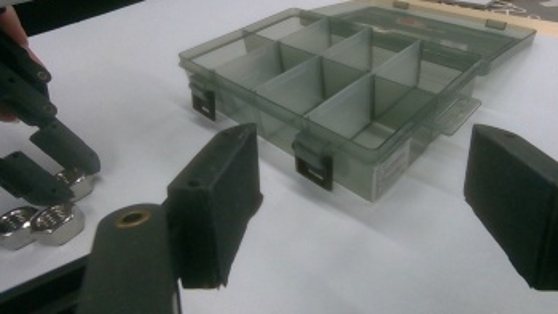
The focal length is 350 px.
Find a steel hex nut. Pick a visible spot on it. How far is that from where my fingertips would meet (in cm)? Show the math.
Where the fingertips would meet: pixel (358, 149), depth ≈ 11.2 cm
Steel hex nut: pixel (58, 223), depth ≈ 18.5 cm
Ahead = object depth - fingertip depth = 18.5 - 11.2 = 7.3 cm
Right of the fingertips ≈ -15.6 cm
Down from the fingertips ≈ 4.6 cm
Straight-line distance = sqrt(ahead^2 + right^2 + down^2) = sqrt(7.3^2 + (-15.6)^2 + 4.6^2) = 17.8 cm
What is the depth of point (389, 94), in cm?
23.1
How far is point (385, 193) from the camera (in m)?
0.20
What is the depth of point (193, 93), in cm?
26.2
